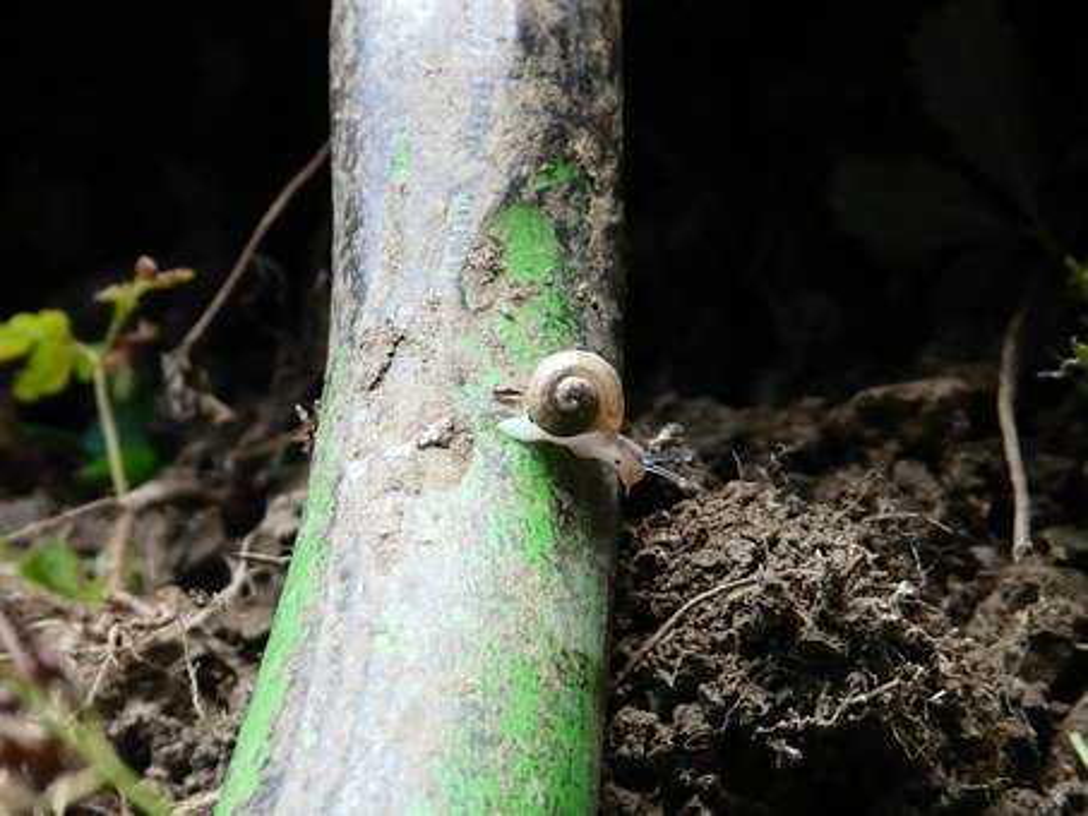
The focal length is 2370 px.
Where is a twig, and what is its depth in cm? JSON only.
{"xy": [1014, 435], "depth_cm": 28.2}
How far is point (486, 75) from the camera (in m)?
0.257
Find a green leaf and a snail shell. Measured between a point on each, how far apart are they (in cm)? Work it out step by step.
Green leaf: at (909, 210), depth ≈ 31.1 cm
Snail shell: at (575, 394), depth ≈ 23.6 cm
Offset across the image ≈ 5.1 cm
Depth offset = 31.1 - 23.6 = 7.5 cm
Straight-line distance = √(offset across the image² + depth offset²) = √(5.1² + 7.5²) = 9.1 cm
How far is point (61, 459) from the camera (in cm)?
33.0
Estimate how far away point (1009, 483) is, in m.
0.282
